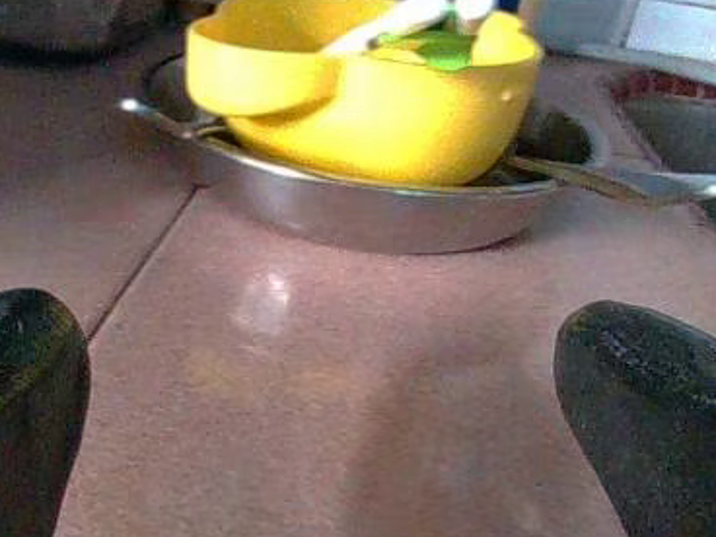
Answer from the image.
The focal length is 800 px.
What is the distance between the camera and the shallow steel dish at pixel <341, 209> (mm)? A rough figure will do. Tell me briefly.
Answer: Roughly 241 mm.
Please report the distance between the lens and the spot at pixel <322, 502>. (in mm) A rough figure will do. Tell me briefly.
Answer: 155 mm or so.
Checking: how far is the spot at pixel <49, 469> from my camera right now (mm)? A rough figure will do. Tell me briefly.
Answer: About 82 mm from the camera.
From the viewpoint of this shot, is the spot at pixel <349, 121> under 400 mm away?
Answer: Yes.
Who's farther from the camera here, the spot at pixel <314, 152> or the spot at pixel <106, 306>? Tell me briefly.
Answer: Looks like the spot at pixel <314, 152>.
